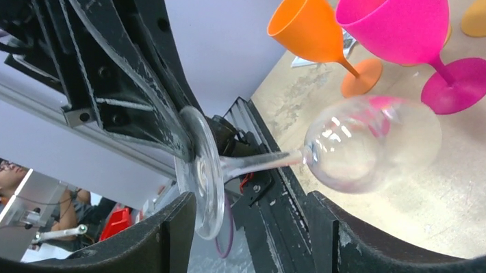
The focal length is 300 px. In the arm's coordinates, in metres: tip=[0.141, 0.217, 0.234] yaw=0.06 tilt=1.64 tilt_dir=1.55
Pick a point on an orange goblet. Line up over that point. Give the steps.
Orange goblet: pixel (303, 28)
Going straight down, the gripper lands at: (250, 195)
Error right in the image ≈ 0.020 m
Error up in the image ≈ 0.293 m
Image right, in the arm's axes = (cos(yaw), sin(yaw)) = (cos(0.06), sin(0.06)) = (0.998, 0.060)
Image up, in the arm's axes = (-sin(yaw), cos(yaw)) = (-0.060, 0.998)
Move = error right * image right + error up * image up = 0.020 * (0.998, 0.060) + 0.293 * (-0.060, 0.998) = (0.002, 0.294) m
New position = tip + move = (0.141, 0.217) + (0.002, 0.294) = (0.143, 0.511) m
Distance to move = sqrt(0.002^2 + 0.294^2) = 0.294 m
Lined up before the move (within 0.02 m)? 0.294 >= 0.02, so no
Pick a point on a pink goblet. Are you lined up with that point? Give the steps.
Pink goblet: pixel (396, 23)
Going straight down, the gripper lands at: (250, 195)
Error right in the image ≈ 0.096 m
Error up in the image ≈ 0.166 m
Image right, in the arm's axes = (cos(yaw), sin(yaw)) = (cos(0.06), sin(0.06)) = (0.998, 0.060)
Image up, in the arm's axes = (-sin(yaw), cos(yaw)) = (-0.060, 0.998)
Move = error right * image right + error up * image up = 0.096 * (0.998, 0.060) + 0.166 * (-0.060, 0.998) = (0.086, 0.171) m
New position = tip + move = (0.141, 0.217) + (0.086, 0.171) = (0.227, 0.388) m
Distance to move = sqrt(0.086^2 + 0.171^2) = 0.191 m
Lined up (within 0.02 m)? 0.191 >= 0.02, so no
